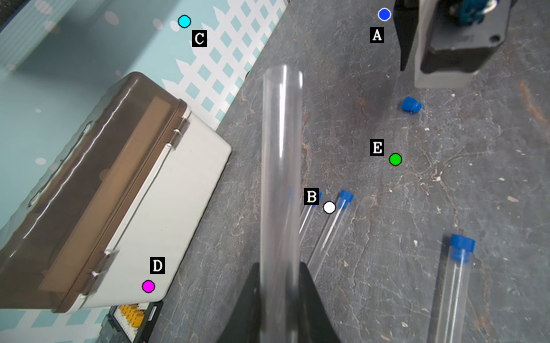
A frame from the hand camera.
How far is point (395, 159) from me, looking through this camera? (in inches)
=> around 9.6 inches
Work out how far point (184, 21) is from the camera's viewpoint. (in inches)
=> around 18.8 inches
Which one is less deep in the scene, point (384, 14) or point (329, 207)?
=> point (329, 207)
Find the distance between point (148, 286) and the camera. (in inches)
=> around 12.5 inches
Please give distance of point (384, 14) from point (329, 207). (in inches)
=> around 15.0 inches
